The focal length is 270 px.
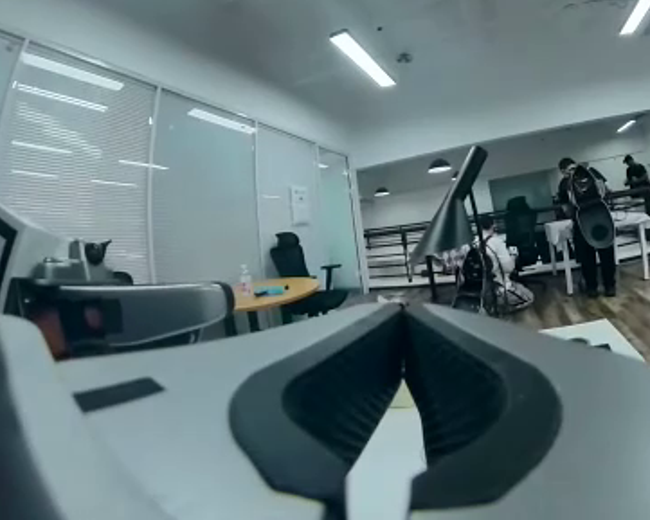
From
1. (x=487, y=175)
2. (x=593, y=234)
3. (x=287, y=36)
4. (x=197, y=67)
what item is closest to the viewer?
(x=593, y=234)

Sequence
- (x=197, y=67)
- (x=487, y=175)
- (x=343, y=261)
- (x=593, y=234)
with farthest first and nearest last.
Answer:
(x=487, y=175) > (x=343, y=261) > (x=197, y=67) > (x=593, y=234)

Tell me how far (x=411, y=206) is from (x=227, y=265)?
3616mm

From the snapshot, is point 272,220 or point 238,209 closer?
point 238,209

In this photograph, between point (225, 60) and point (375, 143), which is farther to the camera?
point (375, 143)

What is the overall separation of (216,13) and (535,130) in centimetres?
439.6

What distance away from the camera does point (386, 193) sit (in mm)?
5294

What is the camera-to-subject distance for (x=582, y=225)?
1.74 m

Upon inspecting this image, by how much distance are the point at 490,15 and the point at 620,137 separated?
4.12m

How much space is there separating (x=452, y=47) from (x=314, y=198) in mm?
3040

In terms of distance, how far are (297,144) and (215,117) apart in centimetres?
120.8

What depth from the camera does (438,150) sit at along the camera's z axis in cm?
363.1

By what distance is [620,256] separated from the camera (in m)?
2.30

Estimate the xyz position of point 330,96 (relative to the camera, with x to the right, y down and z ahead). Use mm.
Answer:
(-41, -2649, 4002)

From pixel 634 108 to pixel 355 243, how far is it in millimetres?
4809

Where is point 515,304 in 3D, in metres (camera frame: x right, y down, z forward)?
(1.764, 0.543, 2.255)

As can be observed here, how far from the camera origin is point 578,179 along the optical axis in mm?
1734

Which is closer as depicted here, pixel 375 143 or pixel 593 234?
pixel 593 234

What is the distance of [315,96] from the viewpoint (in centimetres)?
372.5

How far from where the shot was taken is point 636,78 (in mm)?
1545

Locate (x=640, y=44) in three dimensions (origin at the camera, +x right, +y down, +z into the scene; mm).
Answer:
(4456, -2881, 1305)

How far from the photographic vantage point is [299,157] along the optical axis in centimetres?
343.4

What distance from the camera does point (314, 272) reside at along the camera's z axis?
3564 millimetres
